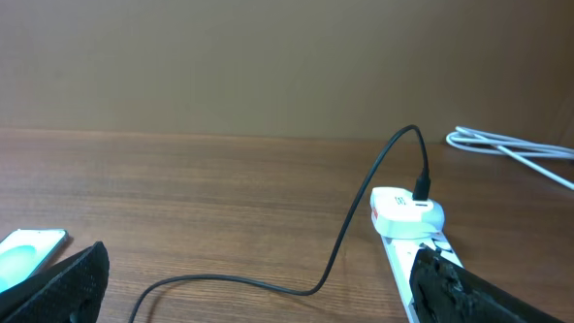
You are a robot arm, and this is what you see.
Side offset from my fingertips to the phone?
Left 259mm.
Give me the range from the camera to the phone.
~337mm.
